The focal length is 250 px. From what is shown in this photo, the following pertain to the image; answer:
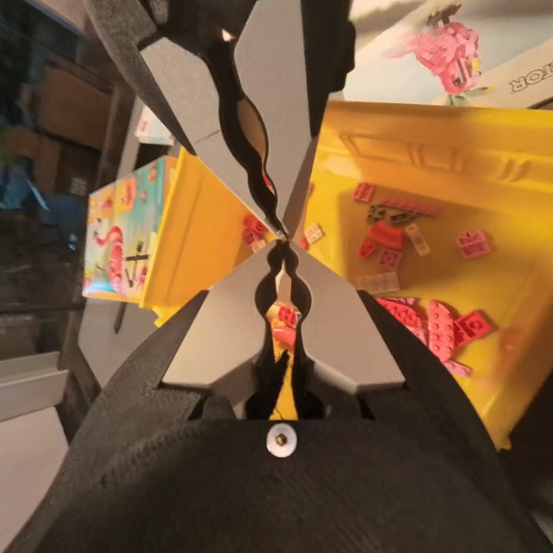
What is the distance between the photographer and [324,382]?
6.9 cm

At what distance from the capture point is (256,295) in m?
0.095

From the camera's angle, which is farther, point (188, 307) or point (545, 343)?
point (545, 343)

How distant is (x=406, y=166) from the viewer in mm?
171

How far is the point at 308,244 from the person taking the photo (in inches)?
10.47

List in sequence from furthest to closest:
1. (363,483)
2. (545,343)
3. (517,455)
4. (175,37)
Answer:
(517,455), (545,343), (175,37), (363,483)

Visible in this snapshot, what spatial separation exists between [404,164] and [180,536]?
0.667 ft

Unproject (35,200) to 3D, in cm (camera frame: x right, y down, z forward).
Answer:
(-283.0, -90.9, 306.1)

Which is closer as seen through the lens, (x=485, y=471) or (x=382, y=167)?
(x=485, y=471)

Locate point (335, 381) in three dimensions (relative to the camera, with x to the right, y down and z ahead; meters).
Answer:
(0.016, 0.028, 0.067)

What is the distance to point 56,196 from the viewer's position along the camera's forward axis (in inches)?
98.15

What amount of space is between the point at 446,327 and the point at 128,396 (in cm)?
20.2

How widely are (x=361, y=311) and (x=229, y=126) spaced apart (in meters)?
0.096

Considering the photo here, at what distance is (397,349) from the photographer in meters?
0.073

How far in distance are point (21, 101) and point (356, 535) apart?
404.6 cm

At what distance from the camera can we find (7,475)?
214.7 cm

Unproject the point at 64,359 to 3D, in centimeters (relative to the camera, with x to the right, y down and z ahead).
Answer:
(-228.1, 89.1, 284.3)

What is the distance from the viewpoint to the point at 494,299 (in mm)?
174

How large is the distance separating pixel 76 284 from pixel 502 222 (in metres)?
3.392

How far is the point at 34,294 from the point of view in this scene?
3.264 metres

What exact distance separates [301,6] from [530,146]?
11.1cm

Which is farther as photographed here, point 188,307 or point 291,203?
point 291,203

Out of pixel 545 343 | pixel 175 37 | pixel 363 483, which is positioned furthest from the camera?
pixel 545 343
